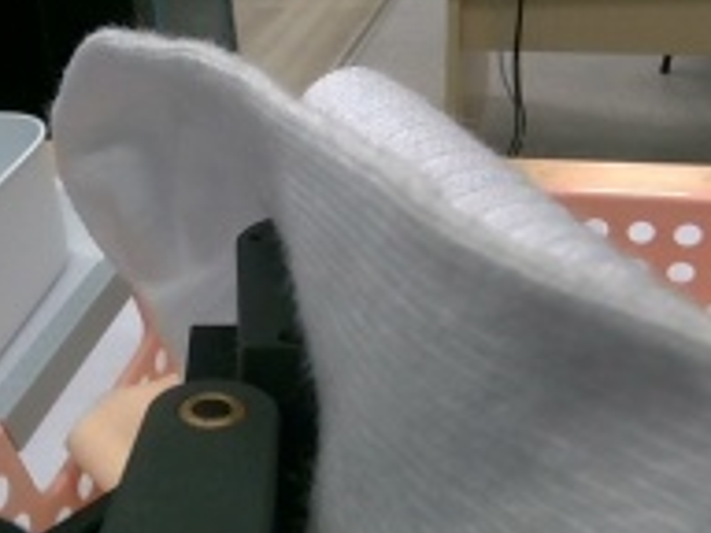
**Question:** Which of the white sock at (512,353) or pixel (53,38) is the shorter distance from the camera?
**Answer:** the white sock at (512,353)

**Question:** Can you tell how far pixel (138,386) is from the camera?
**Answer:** 270 millimeters

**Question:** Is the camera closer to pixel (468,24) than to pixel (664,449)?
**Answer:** no

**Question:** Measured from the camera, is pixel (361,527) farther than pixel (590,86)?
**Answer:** no

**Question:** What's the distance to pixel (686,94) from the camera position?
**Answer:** 2093 millimeters

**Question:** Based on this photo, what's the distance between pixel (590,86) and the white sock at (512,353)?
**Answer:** 2233 millimeters

